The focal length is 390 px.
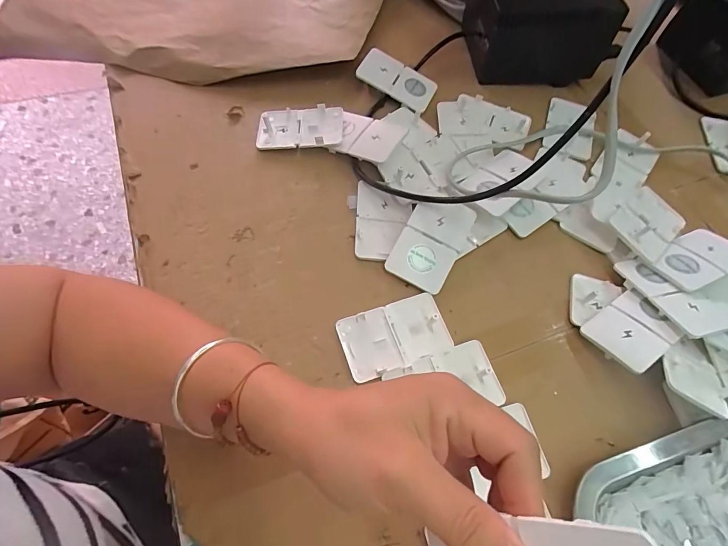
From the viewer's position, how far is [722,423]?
0.292m

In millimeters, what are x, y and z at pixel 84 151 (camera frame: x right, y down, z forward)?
(-976, -423, 1365)

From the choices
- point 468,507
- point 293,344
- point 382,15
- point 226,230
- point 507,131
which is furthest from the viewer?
point 382,15

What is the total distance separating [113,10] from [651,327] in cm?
65.5

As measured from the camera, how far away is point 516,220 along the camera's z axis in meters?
0.374

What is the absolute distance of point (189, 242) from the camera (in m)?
0.340

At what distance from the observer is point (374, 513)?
26.1 centimetres

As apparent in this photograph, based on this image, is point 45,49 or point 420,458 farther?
point 45,49

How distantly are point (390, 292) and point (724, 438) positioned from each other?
26.9 cm

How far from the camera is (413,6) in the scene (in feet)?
1.709

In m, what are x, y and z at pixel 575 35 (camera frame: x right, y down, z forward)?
(0.238, -0.267, 0.440)

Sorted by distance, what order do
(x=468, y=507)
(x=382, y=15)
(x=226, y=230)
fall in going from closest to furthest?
(x=468, y=507)
(x=226, y=230)
(x=382, y=15)

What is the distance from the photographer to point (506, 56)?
45.0 centimetres

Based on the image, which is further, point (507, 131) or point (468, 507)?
point (507, 131)

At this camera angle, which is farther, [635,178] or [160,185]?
[635,178]

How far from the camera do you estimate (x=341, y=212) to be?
0.368 m

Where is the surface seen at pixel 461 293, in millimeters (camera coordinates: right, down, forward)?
(85, 18, 341)

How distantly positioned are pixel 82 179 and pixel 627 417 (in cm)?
157.9

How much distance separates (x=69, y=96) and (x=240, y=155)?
156.7 cm

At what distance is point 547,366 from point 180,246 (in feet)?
1.067

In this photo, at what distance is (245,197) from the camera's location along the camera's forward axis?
1.210ft

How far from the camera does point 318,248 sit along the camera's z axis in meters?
0.348

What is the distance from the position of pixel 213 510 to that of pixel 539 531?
0.678 feet
